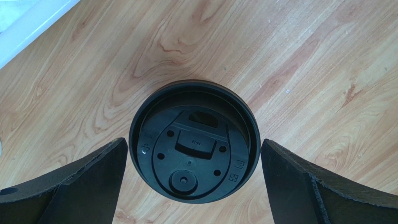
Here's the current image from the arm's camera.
<question>What's the range from the camera to point x=28, y=202, in cm? Return JSON.</question>
<answer>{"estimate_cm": 6.1}</answer>
<question>Are the camera and point x=296, y=209 separated by more than 5 centimetres? Return JSON.</question>
<answer>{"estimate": true}</answer>
<question>how about point x=106, y=106, is it farther than 50 centimetres from the camera
Return JSON.</question>
<answer>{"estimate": false}</answer>
<question>Where along the depth axis is point x=12, y=83, counting from the camera, in cm? Return JSON.</question>
<answer>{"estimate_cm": 26.1}</answer>
<question>Estimate the camera's range to point x=193, y=16. Measure in cm. Return JSON.</question>
<answer>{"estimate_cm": 23.3}</answer>
<question>Check whether the distance from the camera to point x=52, y=11 exceeds 8.2 centimetres. Return JSON.</question>
<answer>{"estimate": true}</answer>
